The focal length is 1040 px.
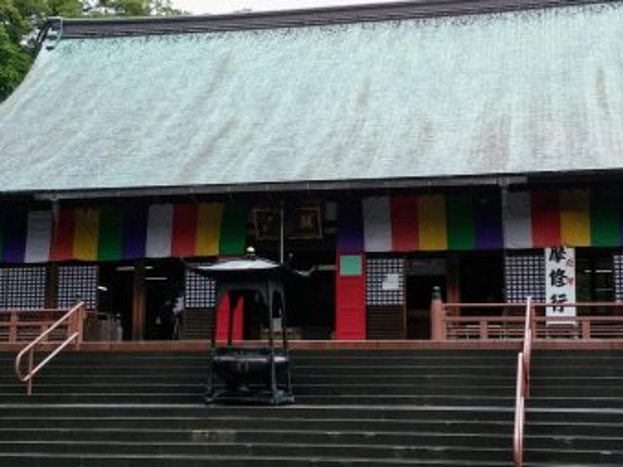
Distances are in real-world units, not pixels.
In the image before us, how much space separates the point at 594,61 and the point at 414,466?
13.9 meters

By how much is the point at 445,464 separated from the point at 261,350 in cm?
336

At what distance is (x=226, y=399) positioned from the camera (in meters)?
13.8

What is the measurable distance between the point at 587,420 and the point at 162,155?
1162 cm

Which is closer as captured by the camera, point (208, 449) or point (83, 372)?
point (208, 449)

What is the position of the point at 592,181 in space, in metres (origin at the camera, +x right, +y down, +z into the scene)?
(4.84, -0.90, 17.85)

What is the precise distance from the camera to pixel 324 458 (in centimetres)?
1173

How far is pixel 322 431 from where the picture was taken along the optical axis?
40.7 feet

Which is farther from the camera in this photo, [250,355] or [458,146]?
[458,146]

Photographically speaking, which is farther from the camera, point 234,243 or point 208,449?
point 234,243

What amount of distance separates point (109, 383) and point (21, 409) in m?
1.80

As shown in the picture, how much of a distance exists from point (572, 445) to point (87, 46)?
19488 mm

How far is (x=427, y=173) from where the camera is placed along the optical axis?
60.2ft

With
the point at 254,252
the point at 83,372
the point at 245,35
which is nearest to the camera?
the point at 83,372

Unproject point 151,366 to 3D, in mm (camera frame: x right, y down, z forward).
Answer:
(-2435, 2027, 15799)

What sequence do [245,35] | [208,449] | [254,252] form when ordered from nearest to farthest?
[208,449] → [254,252] → [245,35]

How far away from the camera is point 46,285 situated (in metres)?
20.4

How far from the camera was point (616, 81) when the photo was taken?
853 inches

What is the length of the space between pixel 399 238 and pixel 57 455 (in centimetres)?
869

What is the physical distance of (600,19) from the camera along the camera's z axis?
80.0ft

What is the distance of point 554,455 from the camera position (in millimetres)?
11409

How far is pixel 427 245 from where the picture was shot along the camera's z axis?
19042 mm

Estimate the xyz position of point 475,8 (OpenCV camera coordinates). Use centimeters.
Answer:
(408, -561, 2574)
